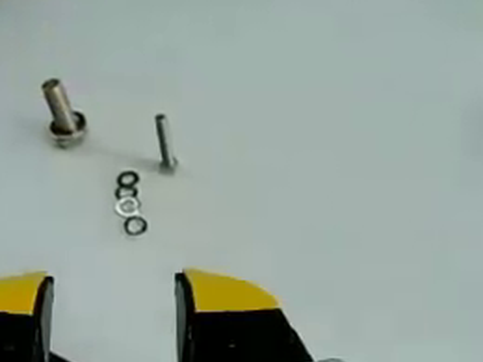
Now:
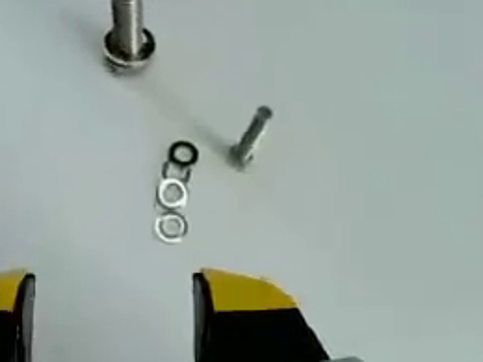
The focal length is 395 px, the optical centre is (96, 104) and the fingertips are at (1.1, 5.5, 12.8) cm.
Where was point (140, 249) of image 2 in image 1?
[114, 249]
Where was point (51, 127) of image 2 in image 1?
[27, 195]
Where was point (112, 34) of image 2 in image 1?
[54, 122]
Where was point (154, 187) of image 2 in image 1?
[112, 207]
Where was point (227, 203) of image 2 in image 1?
[172, 201]
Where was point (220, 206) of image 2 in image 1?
[167, 205]
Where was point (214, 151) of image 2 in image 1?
[150, 169]
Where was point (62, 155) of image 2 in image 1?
[40, 209]
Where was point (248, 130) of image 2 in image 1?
[160, 139]
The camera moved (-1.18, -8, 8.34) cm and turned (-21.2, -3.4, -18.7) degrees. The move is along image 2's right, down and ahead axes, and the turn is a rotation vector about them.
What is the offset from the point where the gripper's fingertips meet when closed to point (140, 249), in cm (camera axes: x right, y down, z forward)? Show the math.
Same point in image 1: (114, 249)
Lens distortion: small
Without the rotation = (114, 249) rotated by (21.2, 3.4, 18.7) degrees = (114, 101)
Disparity in y = 101 - 249 = -148 px
Pixels from centre = 101 - 104 = -3 px
Depth = (focal length × move down - pixels from centre × move ahead) / disparity = (395 × (-8) - (-3) × 8.34) / (-148) = (-3160 - (-25.02)) / (-148) = -3134.98 / (-148) = 21.2 cm
Right of the camera ≈ 2.5 cm
Down from the camera ≈ 8.3 cm
Offset = (right, down, depth) - fingertips = (2.5, 8.3, 21.2) - (1.1, 5.5, 12.8) = (1.4, 2.8, 8.4) cm
If I closed now, would that point be between the fingertips? no
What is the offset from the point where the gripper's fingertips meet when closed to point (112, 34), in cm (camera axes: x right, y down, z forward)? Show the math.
Same point in image 1: (54, 122)
Lens distortion: small
Without the rotation = (54, 122) rotated by (21.2, 3.4, 18.7) degrees = (97, -38)
Disparity in y = -38 - 34 = -72 px
Pixels from centre = -38 - 104 = -142 px
Depth = (focal length × move down - pixels from centre × move ahead) / disparity = (395 × (-8) - (-142) × 8.34) / (-72) = (-3160 - (-1184.28)) / (-72) = -1975.72 / (-72) = 27.4 cm
Right of the camera = (x - centre x) × depth / focal length = (112 - 96) × 27.4 / 395 = 1.1 cm
Down from the camera = (y - centre y) × depth / focal length = (34 - 104) × 27.4 / 395 = -4.9 cm
Offset = (right, down, depth) - fingertips = (1.1, -4.9, 27.4) - (1.1, 5.5, 12.8) = (0.0, -10.4, 14.6) cm
If I closed now, would that point be between the fingertips? no
